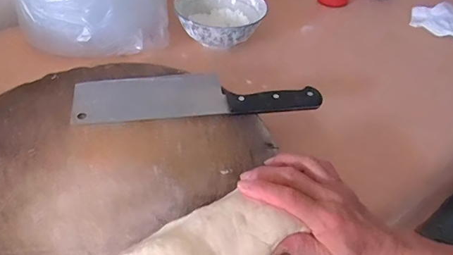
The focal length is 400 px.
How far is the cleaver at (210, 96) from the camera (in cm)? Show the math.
Opposite edges: (72, 102), (314, 88)
True size ≈ 29.6 cm
Size in the image = √((314 - 72)² + (102 - 88)²) = 242 px
Distance from the camera = focal length × true size / size in the image = 400 × 29.6 / 242 = 48.9 cm
